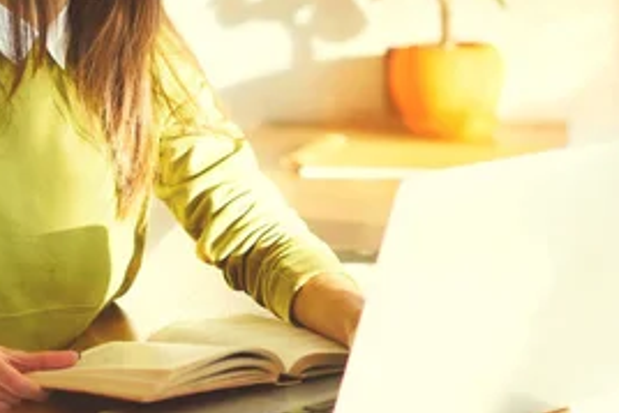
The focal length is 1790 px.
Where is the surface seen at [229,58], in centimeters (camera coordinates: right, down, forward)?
(-13, -24, 287)

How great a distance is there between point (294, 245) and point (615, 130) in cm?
123

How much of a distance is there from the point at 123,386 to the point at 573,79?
1.60 metres

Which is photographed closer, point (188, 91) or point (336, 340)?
point (336, 340)

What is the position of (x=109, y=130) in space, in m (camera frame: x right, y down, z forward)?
(-0.20, -0.08, 1.81)

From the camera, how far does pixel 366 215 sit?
278cm

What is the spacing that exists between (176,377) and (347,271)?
403 mm

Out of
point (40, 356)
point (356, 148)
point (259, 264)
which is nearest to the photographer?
point (40, 356)

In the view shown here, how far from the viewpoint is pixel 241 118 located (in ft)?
9.45

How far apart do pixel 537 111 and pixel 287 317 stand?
129 cm

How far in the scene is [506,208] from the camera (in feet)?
3.72

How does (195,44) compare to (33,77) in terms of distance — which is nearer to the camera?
(33,77)

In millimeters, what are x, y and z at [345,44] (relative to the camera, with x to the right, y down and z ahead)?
(57, -256, 2831)

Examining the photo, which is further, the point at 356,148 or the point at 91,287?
the point at 356,148

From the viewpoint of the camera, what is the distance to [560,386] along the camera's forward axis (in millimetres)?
1341

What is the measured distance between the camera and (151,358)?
1.39m

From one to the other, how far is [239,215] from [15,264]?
0.23 m

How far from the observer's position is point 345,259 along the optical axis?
7.40ft

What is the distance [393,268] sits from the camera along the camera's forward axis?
1.09 m

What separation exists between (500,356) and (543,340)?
42mm

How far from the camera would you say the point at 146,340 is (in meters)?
1.52

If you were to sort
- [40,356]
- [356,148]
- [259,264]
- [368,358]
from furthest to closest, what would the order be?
[356,148], [259,264], [40,356], [368,358]

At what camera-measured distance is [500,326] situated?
1.22 m
